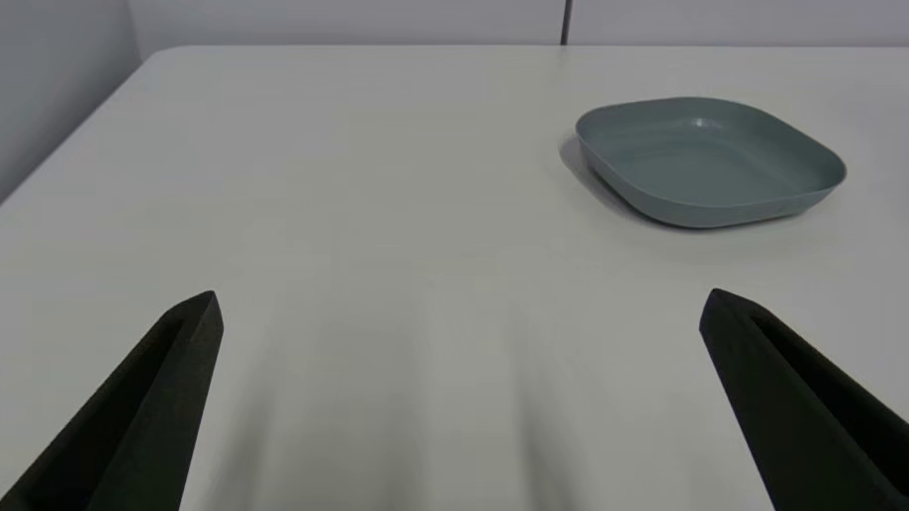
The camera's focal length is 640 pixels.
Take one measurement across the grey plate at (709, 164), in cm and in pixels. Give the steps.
Real span ~ 14.0 cm
Edges: (589, 163), (843, 163)
Apparent span = 843 - 589 = 254 px
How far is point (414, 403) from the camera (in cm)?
25.3
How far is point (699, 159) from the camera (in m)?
0.401
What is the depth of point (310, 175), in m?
0.397
